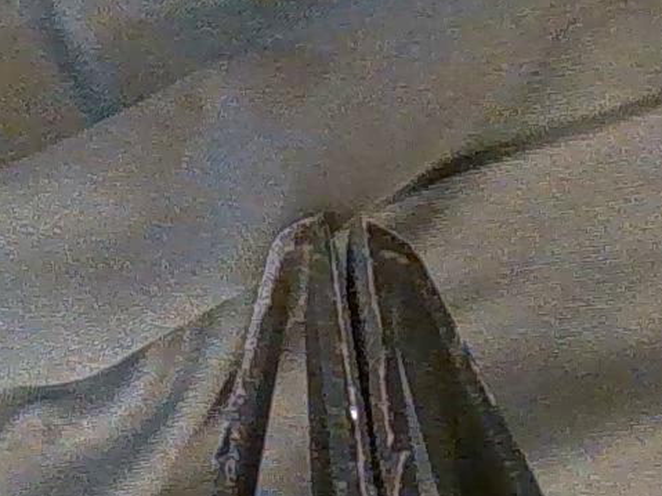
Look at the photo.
pixel 114,380 depth (inches) = 6
range pixel 445,264 to pixel 259,6 (inches) = 2
Euclidean pixel 114,380–pixel 644,248 (inches) = 3
pixel 523,165 depth value (inches) = 5
depth to pixel 445,264 (inches) = 5
pixel 644,248 depth from viewpoint (inches) = 5
